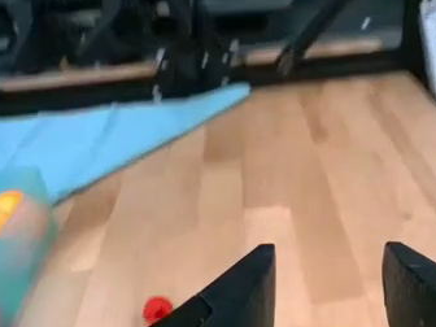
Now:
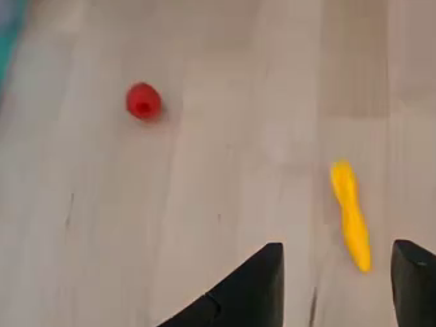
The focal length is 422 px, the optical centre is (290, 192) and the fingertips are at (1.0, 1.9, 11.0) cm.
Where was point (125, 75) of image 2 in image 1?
[137, 293]
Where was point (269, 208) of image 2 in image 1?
out of view
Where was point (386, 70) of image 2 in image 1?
[354, 263]
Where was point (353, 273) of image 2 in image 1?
out of view
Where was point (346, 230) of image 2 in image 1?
out of view
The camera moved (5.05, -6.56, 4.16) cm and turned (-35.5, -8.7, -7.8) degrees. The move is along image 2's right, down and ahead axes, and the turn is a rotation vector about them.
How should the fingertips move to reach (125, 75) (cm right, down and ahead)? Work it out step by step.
Match in image 1: (137, 293)
Lens distortion: small
With the camera's turn undone = (137, 293) rotated by (35.5, 8.7, 7.8) degrees = (207, 4)
Shift in x = 207 - 125 = 82 px
Pixels from centre = 207 - 290 = -83 px
Depth = (focal length * move right - pixels from centre * move ahead) / shift = (422 * 5.05 - (-83) * 4.16) / 82 = (2131.1 - (-345.28)) / 82 = 2476.38 / 82 = 30.2 cm
Right of the camera: about -12.0 cm
Down from the camera: about -8.4 cm
From the fingertips = (right, down, depth) - fingertips = (-12.0, -8.4, 30.2) - (1.0, 1.9, 11.0) = (-13.0, -10.3, 19.2) cm
Between the fingers? no
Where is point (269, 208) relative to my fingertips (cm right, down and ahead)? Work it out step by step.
Match in image 1: out of view, so can't triangulate
Depth: about 26.0 cm
Right of the camera = (x - centre x) * depth / focal length = (269 - 290) * 26.0 / 422 = -1.3 cm
Down from the camera = (y - centre y) * depth / focal length = (208 - 192) * 26.0 / 422 = 1.0 cm
From the fingertips = (right, down, depth) - fingertips = (-1.3, 1.0, 26.0) - (1.0, 1.9, 11.0) = (-2.3, -0.9, 15.0) cm
Between the fingers? no
